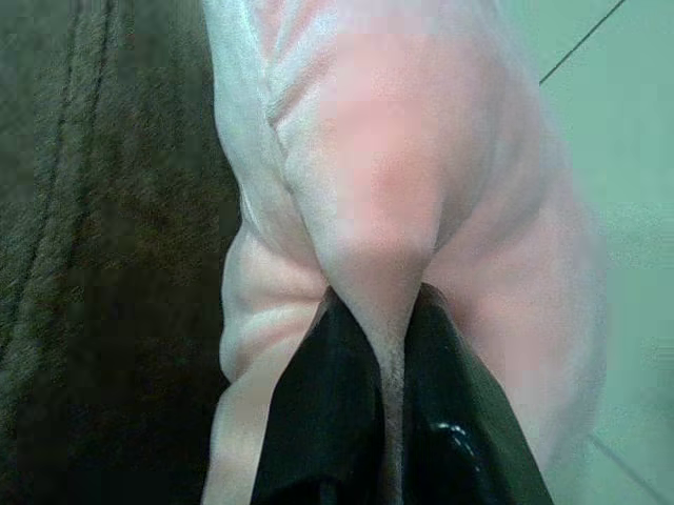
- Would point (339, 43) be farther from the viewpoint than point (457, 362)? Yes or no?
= yes
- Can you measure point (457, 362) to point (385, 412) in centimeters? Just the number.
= 1.3
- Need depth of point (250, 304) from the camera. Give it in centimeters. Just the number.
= 12.3
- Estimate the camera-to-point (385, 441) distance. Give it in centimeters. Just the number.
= 6.5
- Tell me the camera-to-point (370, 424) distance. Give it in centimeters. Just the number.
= 6.0
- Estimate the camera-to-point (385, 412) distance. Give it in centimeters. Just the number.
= 6.6
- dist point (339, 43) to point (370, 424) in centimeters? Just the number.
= 6.9
